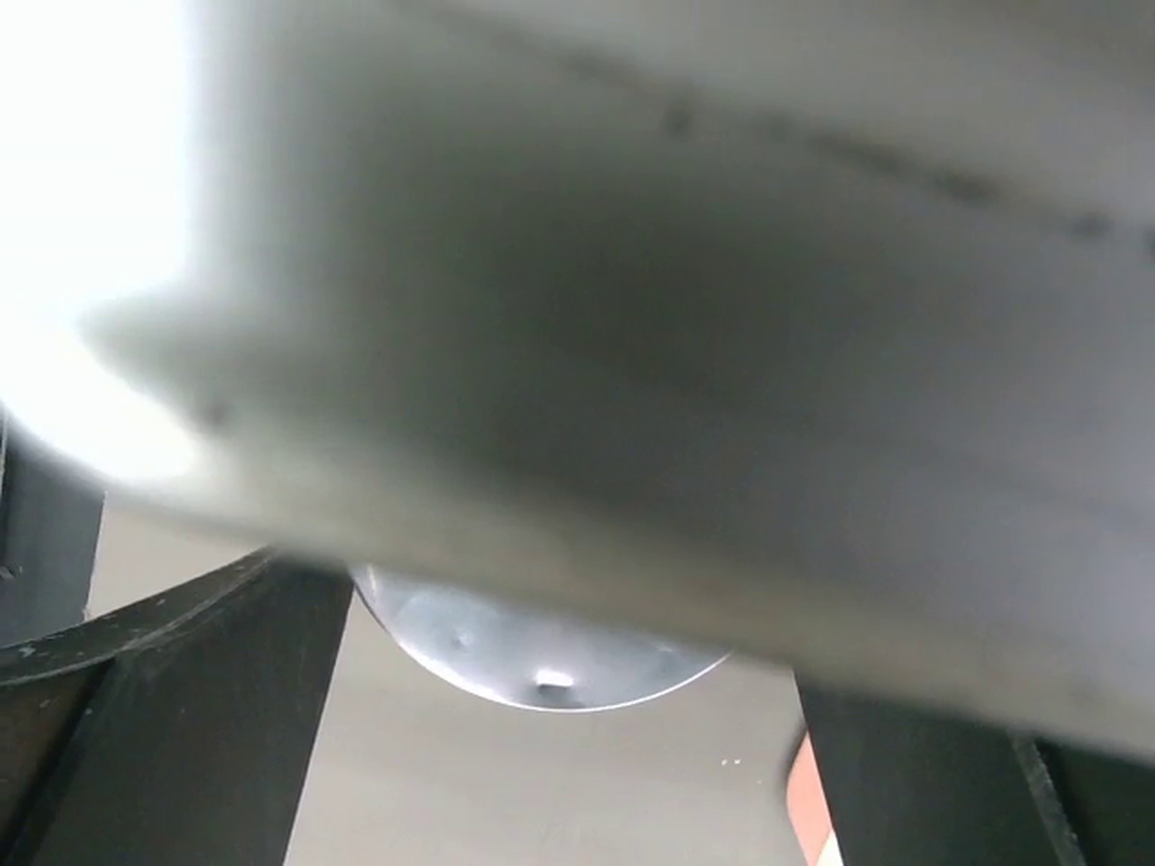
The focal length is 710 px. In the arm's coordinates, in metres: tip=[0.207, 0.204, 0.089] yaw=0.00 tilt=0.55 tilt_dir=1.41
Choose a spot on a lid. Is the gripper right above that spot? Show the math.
Lid: pixel (540, 659)
Going straight down, the gripper lands at: (538, 422)
Error right in the picture ~ -0.006 m
Error up in the picture ~ -0.012 m
Picture right, in the arm's axes = (cos(yaw), sin(yaw)) = (cos(0.00), sin(0.00)) = (1.000, 0.000)
Picture up, in the arm's axes = (-sin(yaw), cos(yaw)) = (0.000, 1.000)
Move = error right * picture right + error up * picture up = -0.006 * (1.000, 0.000) + (-0.012) * (0.000, 1.000) = (-0.006, -0.012) m
Target = tip + move = (0.207, 0.204) + (-0.006, -0.012) = (0.201, 0.192) m
Distance to move = sqrt((-0.006)**2 + (-0.012)**2) = 0.013 m
Lined up (within 0.02 m)? 0.013 < 0.02, so yes
